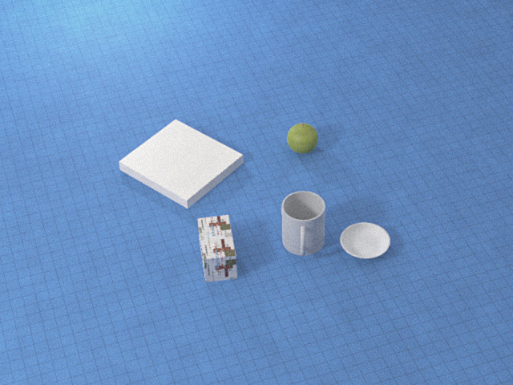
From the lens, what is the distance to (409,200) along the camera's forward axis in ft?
7.886

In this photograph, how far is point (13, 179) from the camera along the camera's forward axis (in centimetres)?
249.2

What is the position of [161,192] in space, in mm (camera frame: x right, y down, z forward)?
(-215, -1, 2437)

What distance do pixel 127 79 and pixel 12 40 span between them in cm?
37.3

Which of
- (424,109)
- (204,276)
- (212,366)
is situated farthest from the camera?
(424,109)

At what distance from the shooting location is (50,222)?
2384 millimetres

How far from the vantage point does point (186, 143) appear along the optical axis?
2527mm

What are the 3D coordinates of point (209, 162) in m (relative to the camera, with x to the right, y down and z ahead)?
(-0.108, -0.069, 2.475)

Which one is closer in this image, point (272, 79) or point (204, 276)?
point (204, 276)

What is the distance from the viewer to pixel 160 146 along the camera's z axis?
2.521m

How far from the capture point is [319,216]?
223.0 cm

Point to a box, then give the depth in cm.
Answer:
(181, 163), 247.6 cm

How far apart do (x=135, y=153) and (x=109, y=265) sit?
0.330 meters

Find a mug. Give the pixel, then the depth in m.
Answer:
(303, 231), 2.216 m

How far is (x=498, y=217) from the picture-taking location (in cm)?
235.5

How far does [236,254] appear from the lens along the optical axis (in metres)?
2.297

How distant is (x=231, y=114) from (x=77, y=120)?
1.238 ft

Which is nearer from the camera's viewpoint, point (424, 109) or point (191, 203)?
point (191, 203)

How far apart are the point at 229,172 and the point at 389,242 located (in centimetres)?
42.6
